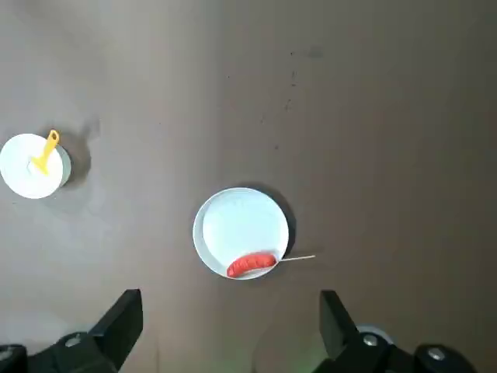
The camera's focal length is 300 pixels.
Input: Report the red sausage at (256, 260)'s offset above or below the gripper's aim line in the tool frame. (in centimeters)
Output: 13.2 centimeters down
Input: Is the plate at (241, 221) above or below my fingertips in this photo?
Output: above
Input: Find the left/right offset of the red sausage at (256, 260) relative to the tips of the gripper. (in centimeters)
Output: 2.1 centimeters right
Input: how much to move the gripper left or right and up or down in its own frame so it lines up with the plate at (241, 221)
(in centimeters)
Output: 0.9 centimeters left; 6.1 centimeters down
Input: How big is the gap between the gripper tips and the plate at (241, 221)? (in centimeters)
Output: 43.1 centimeters
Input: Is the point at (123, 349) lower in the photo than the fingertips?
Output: yes
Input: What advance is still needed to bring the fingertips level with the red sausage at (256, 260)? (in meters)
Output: 0.405 meters
